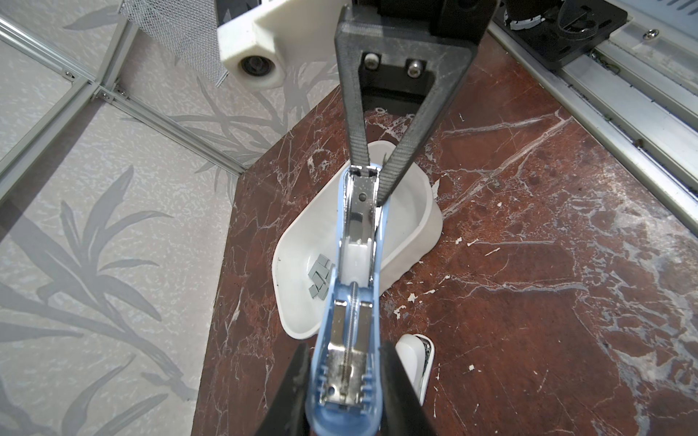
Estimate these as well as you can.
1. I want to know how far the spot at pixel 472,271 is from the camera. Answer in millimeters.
The range from the camera to the spot at pixel 472,271 is 257 millimeters.
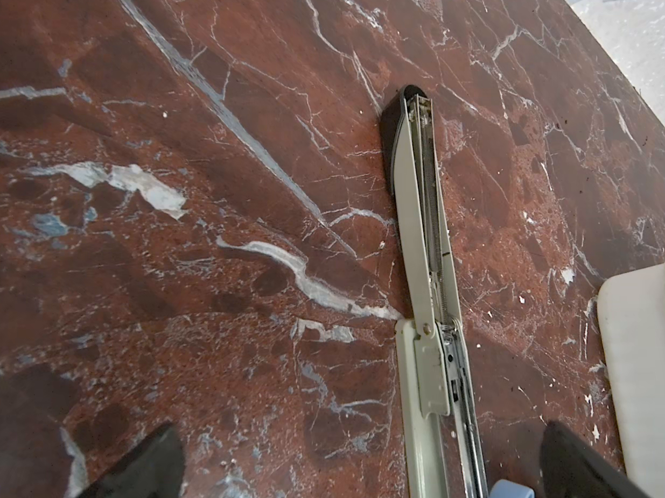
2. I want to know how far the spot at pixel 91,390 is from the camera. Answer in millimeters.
The range from the camera to the spot at pixel 91,390 is 145 millimeters.
